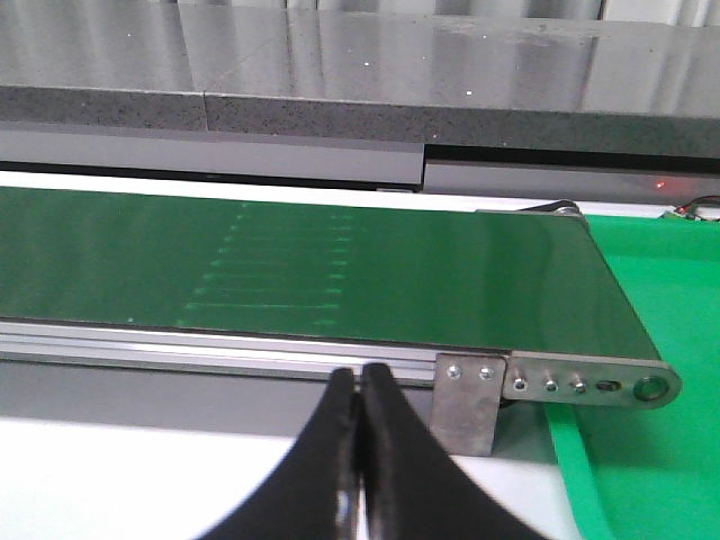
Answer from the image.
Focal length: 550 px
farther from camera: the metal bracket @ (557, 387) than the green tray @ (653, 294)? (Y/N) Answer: N
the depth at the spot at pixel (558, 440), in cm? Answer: 27.9 cm
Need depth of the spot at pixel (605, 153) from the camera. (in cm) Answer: 56.8 cm
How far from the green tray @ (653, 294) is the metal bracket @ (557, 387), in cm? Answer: 21.8 cm
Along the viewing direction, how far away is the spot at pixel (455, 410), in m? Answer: 0.287 m
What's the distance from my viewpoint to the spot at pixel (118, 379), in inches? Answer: 13.6 in
